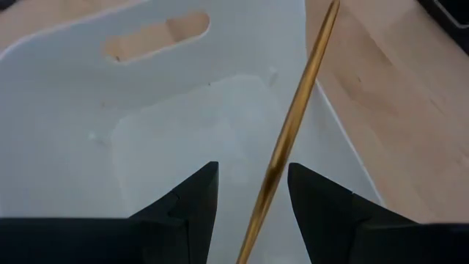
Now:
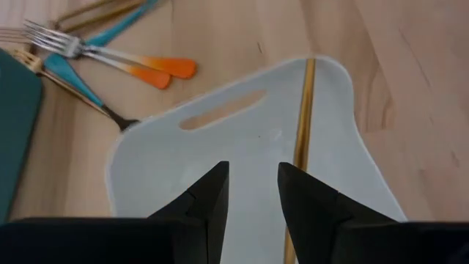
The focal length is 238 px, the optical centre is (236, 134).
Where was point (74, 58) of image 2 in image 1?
out of view
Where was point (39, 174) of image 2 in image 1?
out of view
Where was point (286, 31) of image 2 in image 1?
[146, 34]
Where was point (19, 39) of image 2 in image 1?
out of view
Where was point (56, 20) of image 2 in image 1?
out of view
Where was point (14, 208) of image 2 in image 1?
out of view
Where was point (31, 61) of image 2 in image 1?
out of view
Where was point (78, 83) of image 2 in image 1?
out of view
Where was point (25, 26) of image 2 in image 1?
out of view
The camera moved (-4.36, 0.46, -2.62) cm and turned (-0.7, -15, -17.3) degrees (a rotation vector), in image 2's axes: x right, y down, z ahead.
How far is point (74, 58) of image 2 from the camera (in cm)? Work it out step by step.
Same point in image 1: out of view, so can't triangulate
Estimated depth: about 26.5 cm
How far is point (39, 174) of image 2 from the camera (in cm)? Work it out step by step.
Same point in image 1: out of view, so can't triangulate
Estimated depth: about 23.1 cm
